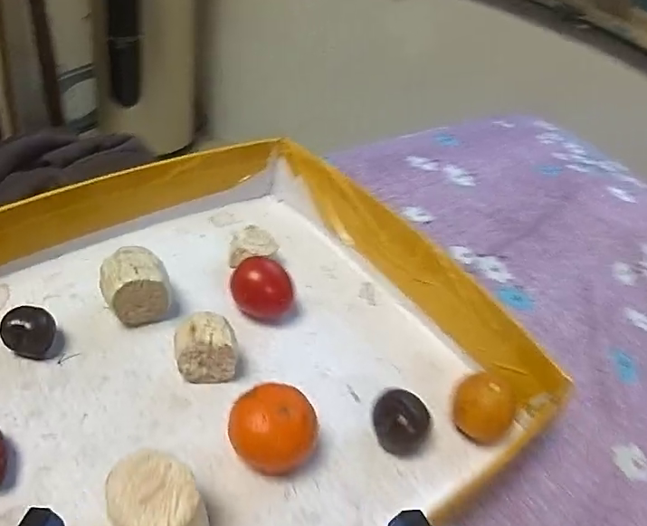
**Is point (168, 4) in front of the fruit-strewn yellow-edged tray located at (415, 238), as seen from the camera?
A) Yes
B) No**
B) No

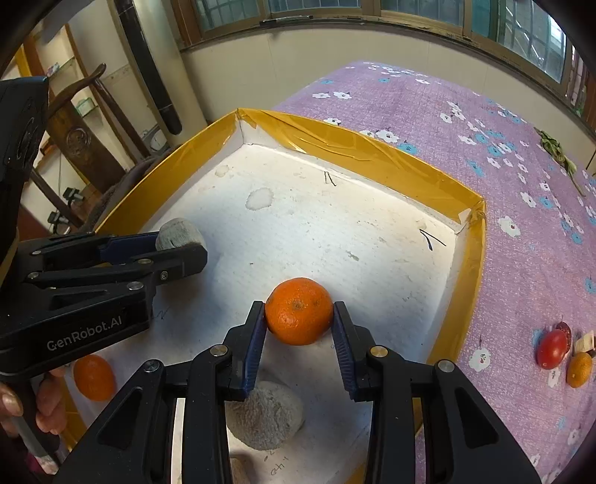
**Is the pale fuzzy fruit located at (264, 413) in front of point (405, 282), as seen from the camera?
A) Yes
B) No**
A) Yes

